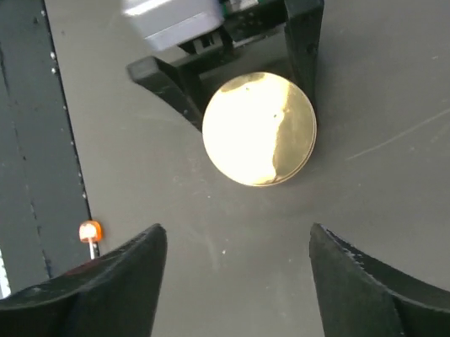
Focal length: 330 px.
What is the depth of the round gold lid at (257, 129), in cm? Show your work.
Physical span ≈ 8.5 cm
Endpoints: (202, 129), (316, 129)
Apparent span = 316 - 202 = 114 px
Distance from the camera = focal length * physical span / apparent span = 330 * 8.5 / 114 = 24.6 cm
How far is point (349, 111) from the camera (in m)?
0.296
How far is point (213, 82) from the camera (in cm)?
31.7
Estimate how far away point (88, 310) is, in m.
0.073
